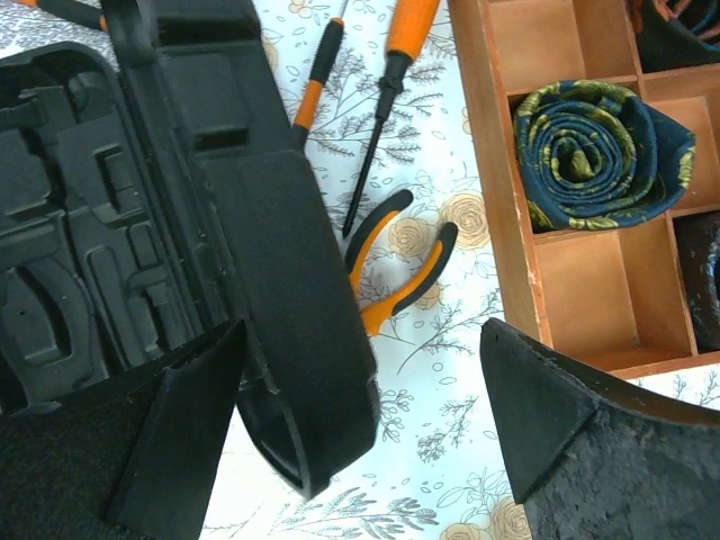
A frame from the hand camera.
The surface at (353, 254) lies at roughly 27.3 cm from the camera.
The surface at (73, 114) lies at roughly 26.2 cm from the camera.
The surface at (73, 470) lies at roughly 6.2 cm from the camera.
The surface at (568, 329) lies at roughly 29.1 cm from the camera.
